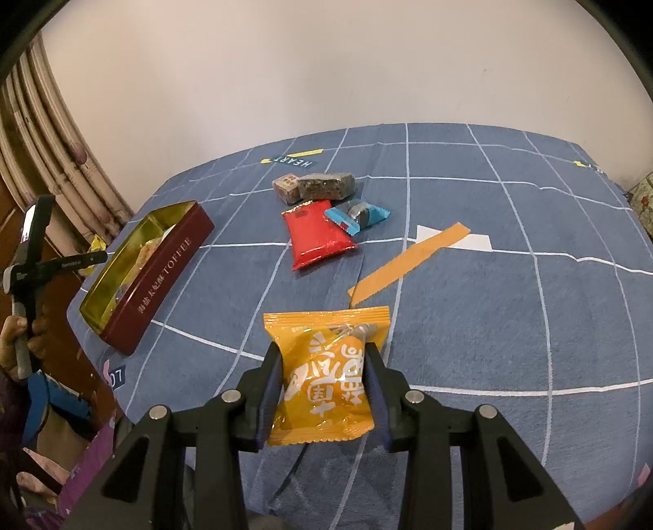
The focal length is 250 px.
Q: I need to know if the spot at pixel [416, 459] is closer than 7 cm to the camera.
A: Yes.
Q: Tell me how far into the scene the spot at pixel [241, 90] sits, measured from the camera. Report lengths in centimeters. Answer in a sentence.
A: The spot at pixel [241, 90] sits about 43.9 cm away.
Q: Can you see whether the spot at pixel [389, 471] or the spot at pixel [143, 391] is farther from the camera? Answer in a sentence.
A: The spot at pixel [143, 391] lies farther out.
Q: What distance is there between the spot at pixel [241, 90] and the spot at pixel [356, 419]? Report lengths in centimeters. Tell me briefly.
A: 64.6 cm
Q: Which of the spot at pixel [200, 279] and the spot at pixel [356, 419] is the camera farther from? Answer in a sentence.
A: The spot at pixel [200, 279] is further away.
